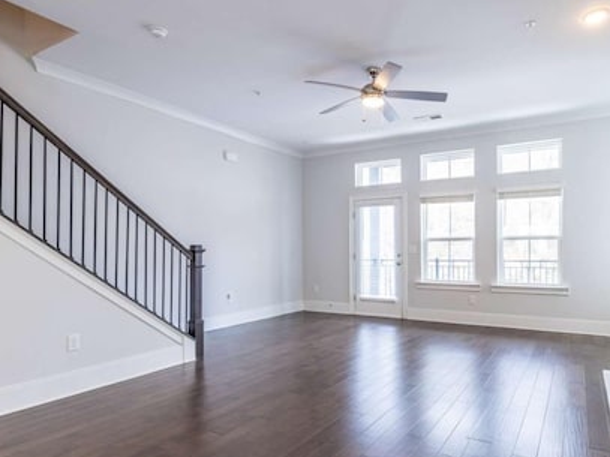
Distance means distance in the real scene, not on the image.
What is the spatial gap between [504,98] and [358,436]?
4.15 meters

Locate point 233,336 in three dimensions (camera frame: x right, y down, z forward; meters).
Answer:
(-0.91, 1.44, 5.62)

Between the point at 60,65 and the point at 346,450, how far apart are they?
4.44m

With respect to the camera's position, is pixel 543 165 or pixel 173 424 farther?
pixel 543 165

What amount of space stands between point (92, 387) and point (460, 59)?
14.4 ft

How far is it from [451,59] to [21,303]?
411 centimetres

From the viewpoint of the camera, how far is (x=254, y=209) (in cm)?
686

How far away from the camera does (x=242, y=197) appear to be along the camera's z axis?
6.65 meters

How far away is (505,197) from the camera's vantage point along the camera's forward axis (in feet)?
18.7

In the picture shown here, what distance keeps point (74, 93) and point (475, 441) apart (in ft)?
16.1

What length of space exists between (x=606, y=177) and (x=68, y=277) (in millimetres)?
6059

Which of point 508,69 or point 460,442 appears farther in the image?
point 508,69

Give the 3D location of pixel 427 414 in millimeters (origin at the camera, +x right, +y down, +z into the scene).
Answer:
(883, 1326, 2801)

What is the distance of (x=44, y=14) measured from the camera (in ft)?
11.7

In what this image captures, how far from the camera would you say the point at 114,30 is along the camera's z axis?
147 inches

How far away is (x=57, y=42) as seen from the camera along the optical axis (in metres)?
4.03

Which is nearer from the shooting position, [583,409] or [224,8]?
[583,409]

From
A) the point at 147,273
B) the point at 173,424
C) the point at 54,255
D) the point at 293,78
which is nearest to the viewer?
the point at 173,424

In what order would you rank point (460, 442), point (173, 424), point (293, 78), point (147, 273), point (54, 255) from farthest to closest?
point (147, 273) > point (293, 78) > point (54, 255) > point (173, 424) > point (460, 442)

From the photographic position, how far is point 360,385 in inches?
136

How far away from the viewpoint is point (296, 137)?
6776mm

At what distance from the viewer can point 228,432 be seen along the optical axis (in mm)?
2717

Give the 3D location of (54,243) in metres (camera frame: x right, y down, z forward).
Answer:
(-2.42, 0.16, 4.47)
